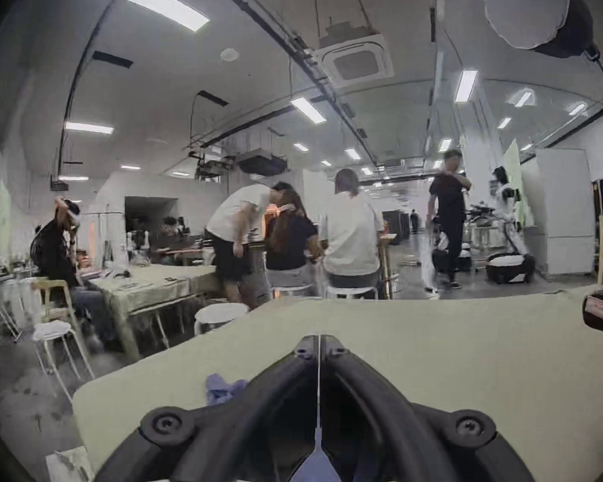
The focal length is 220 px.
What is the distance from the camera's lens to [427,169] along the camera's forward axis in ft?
21.55

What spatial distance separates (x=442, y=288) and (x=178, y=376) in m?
2.81

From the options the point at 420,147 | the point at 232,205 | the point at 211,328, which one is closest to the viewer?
the point at 211,328

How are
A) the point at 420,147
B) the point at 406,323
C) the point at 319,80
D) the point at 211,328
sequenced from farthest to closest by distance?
the point at 420,147
the point at 319,80
the point at 211,328
the point at 406,323

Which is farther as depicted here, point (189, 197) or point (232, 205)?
point (189, 197)

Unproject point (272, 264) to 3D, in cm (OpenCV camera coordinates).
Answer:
(-20.6, 16.8, 152.5)

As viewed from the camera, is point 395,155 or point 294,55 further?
point 395,155

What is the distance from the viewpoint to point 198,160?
6479mm

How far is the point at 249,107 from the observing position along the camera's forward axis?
559.3cm

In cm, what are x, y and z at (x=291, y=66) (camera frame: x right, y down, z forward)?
(-30.4, -405.3, 399.6)

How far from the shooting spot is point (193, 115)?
5511 mm

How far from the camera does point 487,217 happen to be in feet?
7.55

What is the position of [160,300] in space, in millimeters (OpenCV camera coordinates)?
(-1005, 410, 1300)

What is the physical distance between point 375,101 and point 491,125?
3500 millimetres

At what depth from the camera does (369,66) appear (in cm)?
241.8

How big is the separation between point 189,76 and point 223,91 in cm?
114.3

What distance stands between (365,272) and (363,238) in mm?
218

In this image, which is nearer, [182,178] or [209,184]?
[182,178]

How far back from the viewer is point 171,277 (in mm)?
1599

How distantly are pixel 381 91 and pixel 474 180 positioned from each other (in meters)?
3.64

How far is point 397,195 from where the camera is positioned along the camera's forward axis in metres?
7.12

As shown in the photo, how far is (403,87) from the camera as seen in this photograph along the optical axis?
4.72 m

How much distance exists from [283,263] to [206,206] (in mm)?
6471
